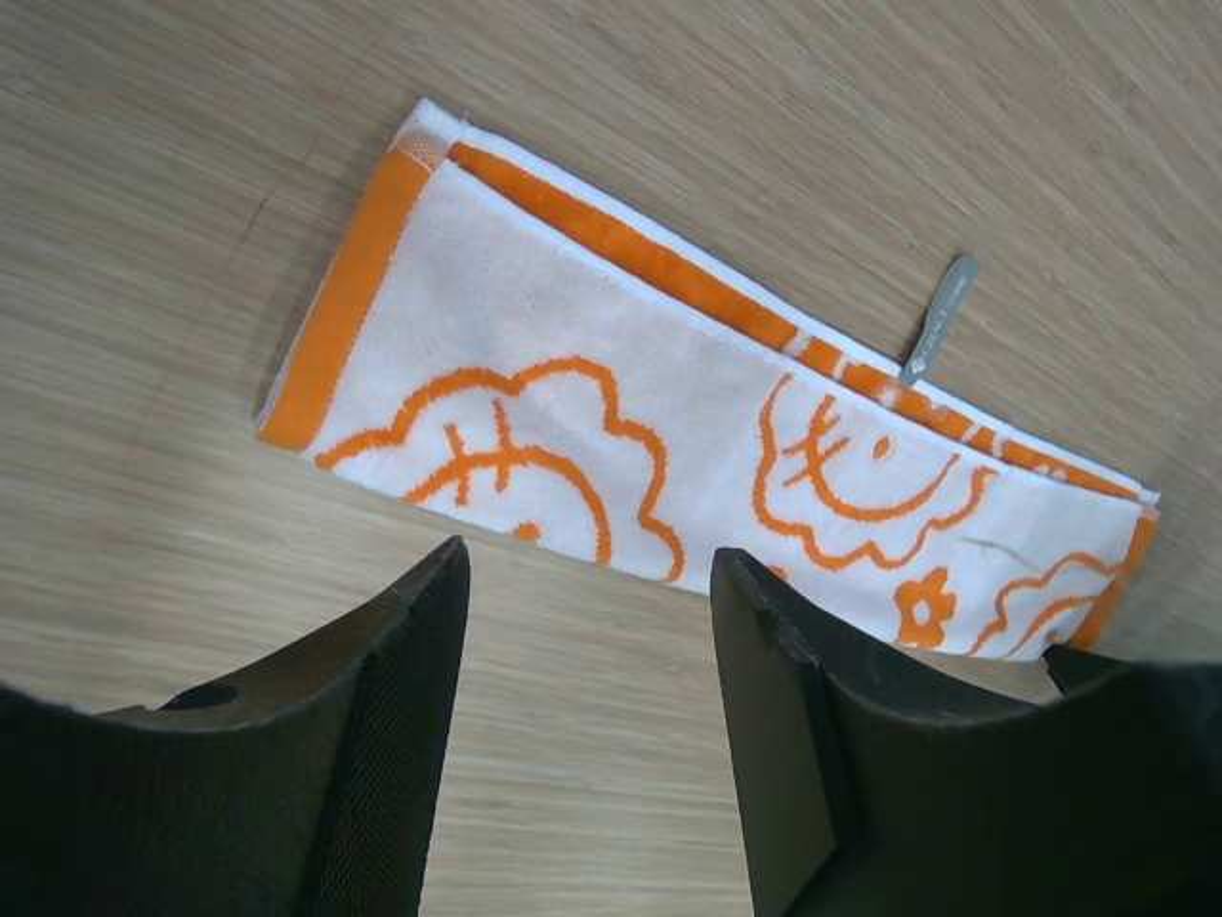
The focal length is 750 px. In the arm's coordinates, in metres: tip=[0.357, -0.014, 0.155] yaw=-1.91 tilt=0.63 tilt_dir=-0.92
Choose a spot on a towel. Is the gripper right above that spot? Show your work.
Towel: pixel (520, 362)
Where the gripper would land: (453, 383)
Gap right in the picture ≈ 0.026 m
Gap up in the picture ≈ 0.006 m
Picture right, in the arm's axes = (cos(yaw), sin(yaw)) = (cos(-1.91), sin(-1.91)) = (-0.333, -0.943)
Picture up, in the arm's axes = (-sin(yaw), cos(yaw)) = (0.943, -0.333)
Move = gap right * picture right + gap up * picture up = 0.026 * (-0.333, -0.943) + 0.006 * (0.943, -0.333) = (-0.003, -0.027) m
New position = tip + move = (0.357, -0.014) + (-0.003, -0.027) = (0.354, -0.041) m
Length of the move = sqrt((-0.003)^2 + (-0.027)^2) = 0.027 m
Lined up (within 0.02 m)? 0.027 >= 0.02, so no
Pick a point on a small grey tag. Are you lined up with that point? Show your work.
Small grey tag: pixel (957, 281)
Where the gripper would land: (453, 383)
Gap right in the picture ≈ 0.231 m
Gap up in the picture ≈ 0.027 m
Picture right, in the arm's axes = (cos(yaw), sin(yaw)) = (cos(-1.91), sin(-1.91)) = (-0.333, -0.943)
Picture up, in the arm's axes = (-sin(yaw), cos(yaw)) = (0.943, -0.333)
Move = gap right * picture right + gap up * picture up = 0.231 * (-0.333, -0.943) + 0.027 * (0.943, -0.333) = (-0.051, -0.227) m
New position = tip + move = (0.357, -0.014) + (-0.051, -0.227) = (0.306, -0.241) m
Length of the move = sqrt((-0.051)^2 + (-0.227)^2) = 0.233 m
Lined up (within 0.02 m)? 0.233 >= 0.02, so no
